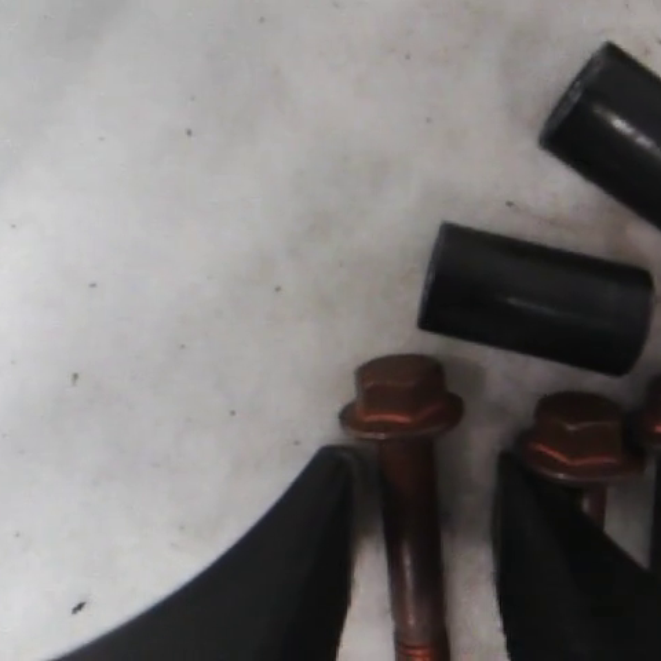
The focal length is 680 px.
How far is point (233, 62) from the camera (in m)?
0.109
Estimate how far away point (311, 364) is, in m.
0.117
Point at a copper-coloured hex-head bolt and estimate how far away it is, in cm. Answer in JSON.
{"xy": [404, 406], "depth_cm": 9.8}
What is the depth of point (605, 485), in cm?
10.2
